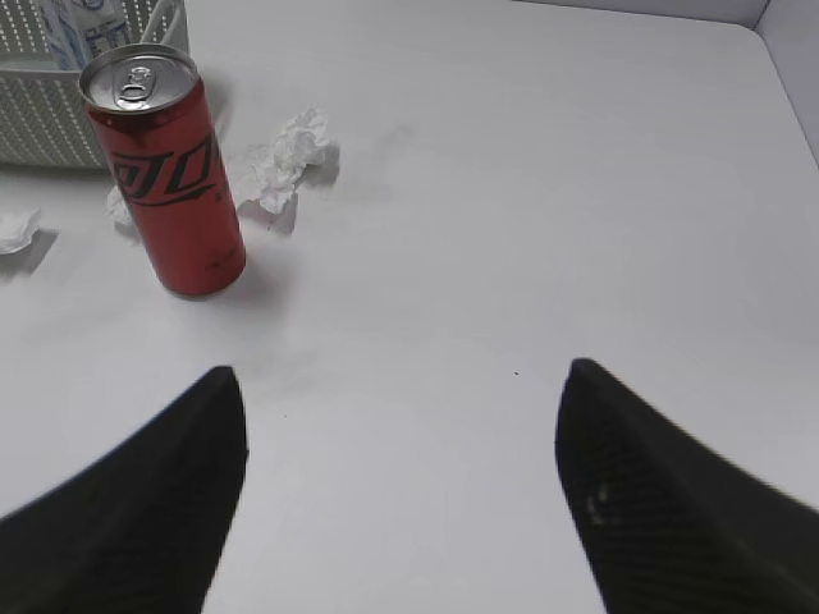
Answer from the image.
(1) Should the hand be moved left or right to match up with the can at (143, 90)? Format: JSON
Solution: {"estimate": "left"}
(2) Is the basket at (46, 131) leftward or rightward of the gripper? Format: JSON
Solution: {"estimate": "left"}
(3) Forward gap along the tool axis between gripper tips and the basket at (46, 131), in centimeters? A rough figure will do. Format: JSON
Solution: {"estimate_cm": 32}
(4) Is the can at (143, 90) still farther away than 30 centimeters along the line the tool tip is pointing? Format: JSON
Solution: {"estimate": false}
